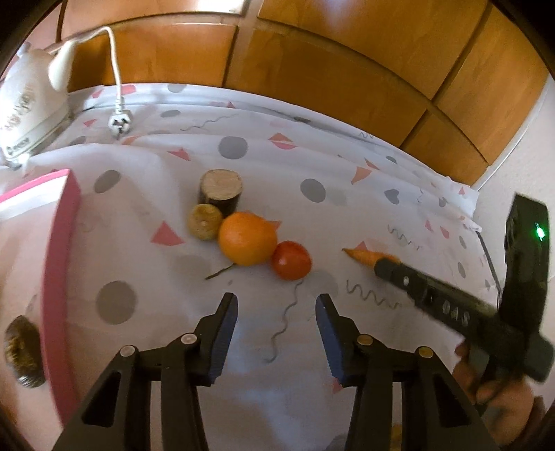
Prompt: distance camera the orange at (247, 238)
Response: ~13.7cm

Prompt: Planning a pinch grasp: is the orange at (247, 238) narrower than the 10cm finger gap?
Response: yes

